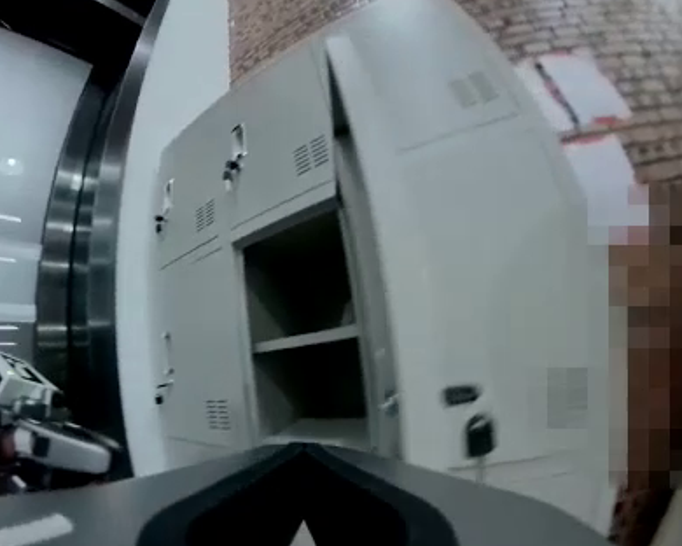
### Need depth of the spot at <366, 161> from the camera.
6.5 inches.

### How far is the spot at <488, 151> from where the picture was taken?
13.9 inches.

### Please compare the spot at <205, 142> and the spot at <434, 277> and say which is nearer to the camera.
The spot at <434, 277>.

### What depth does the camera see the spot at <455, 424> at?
11.4 inches.

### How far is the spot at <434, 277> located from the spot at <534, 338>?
5.8 inches.

